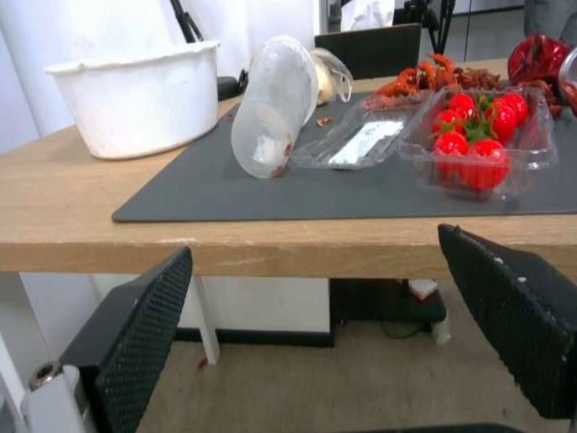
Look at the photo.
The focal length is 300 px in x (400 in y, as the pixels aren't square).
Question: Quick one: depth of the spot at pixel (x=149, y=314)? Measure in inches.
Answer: It's about 3.3 in away.

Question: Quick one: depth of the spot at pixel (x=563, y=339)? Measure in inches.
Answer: It's about 2.7 in away.

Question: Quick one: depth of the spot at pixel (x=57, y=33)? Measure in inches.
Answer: It's about 33.6 in away.

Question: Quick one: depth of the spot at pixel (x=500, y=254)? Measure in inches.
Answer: It's about 3.6 in away.

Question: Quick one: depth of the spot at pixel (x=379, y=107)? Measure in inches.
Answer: It's about 16.7 in away.

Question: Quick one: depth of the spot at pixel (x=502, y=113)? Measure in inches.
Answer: It's about 10.9 in away.

